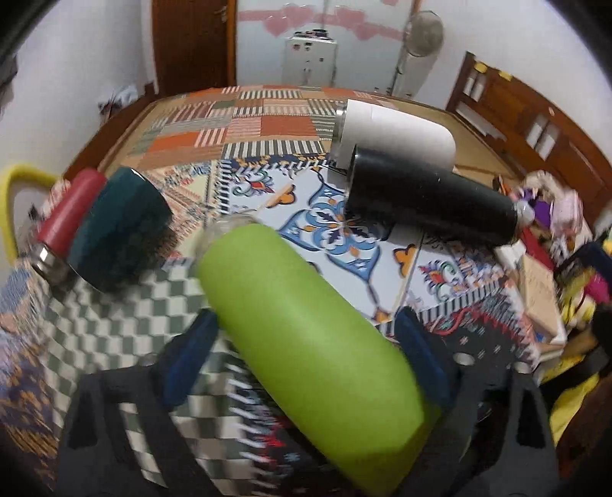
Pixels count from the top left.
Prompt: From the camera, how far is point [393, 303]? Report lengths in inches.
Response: 6.6 in

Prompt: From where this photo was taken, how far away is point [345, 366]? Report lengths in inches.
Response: 3.2 in

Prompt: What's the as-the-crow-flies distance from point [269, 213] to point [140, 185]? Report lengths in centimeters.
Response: 11.8 cm

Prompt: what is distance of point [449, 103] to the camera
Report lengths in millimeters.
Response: 1209 mm

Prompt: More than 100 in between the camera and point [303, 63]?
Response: no

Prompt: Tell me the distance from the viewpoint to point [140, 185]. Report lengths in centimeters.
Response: 13.5 cm

